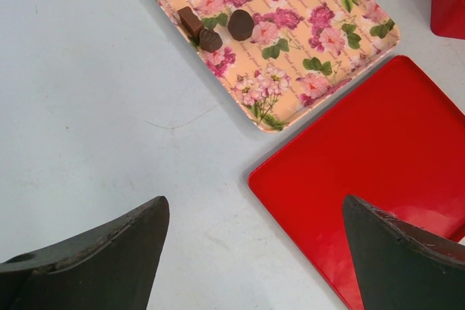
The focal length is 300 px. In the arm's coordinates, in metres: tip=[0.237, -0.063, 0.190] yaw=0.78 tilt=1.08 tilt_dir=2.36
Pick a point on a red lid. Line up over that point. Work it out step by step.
Red lid: pixel (393, 149)
Where the gripper would land: (259, 214)
Offset right in the image ~ 0.156 m
Offset up in the image ~ 0.074 m
Image right, in the arm's axes = (cos(yaw), sin(yaw)) = (cos(0.78), sin(0.78)) = (0.711, 0.703)
Image up, in the arm's axes = (-sin(yaw), cos(yaw)) = (-0.703, 0.711)
Move = offset right * image right + offset up * image up = 0.156 * (0.711, 0.703) + 0.074 * (-0.703, 0.711) = (0.059, 0.162) m
Goal = tip + move = (0.237, -0.063) + (0.059, 0.162) = (0.296, 0.099) m
Length of the move = sqrt(0.059**2 + 0.162**2) = 0.172 m
Lined up to begin with (within 0.02 m)? 0.172 >= 0.02, so no
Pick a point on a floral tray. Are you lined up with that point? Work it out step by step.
Floral tray: pixel (319, 40)
Where the gripper would land: (259, 214)
Offset right in the image ~ 0.074 m
Offset up in the image ~ 0.211 m
Image right, in the arm's axes = (cos(yaw), sin(yaw)) = (cos(0.78), sin(0.78)) = (0.711, 0.703)
Image up, in the arm's axes = (-sin(yaw), cos(yaw)) = (-0.703, 0.711)
Move = offset right * image right + offset up * image up = 0.074 * (0.711, 0.703) + 0.211 * (-0.703, 0.711) = (-0.096, 0.202) m
Goal = tip + move = (0.237, -0.063) + (-0.096, 0.202) = (0.141, 0.139) m
Length of the move = sqrt((-0.096)**2 + 0.202**2) = 0.224 m
Lined up (within 0.02 m)? 0.224 >= 0.02, so no
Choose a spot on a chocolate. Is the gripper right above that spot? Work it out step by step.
Chocolate: pixel (240, 25)
Where the gripper would land: (259, 214)
Offset right in the image ~ -0.022 m
Offset up in the image ~ 0.218 m
Image right, in the arm's axes = (cos(yaw), sin(yaw)) = (cos(0.78), sin(0.78)) = (0.711, 0.703)
Image up, in the arm's axes = (-sin(yaw), cos(yaw)) = (-0.703, 0.711)
Move = offset right * image right + offset up * image up = -0.022 * (0.711, 0.703) + 0.218 * (-0.703, 0.711) = (-0.169, 0.140) m
Goal = tip + move = (0.237, -0.063) + (-0.169, 0.140) = (0.068, 0.077) m
Length of the move = sqrt((-0.169)**2 + 0.140**2) = 0.219 m
Lined up (within 0.02 m)? 0.219 >= 0.02, so no
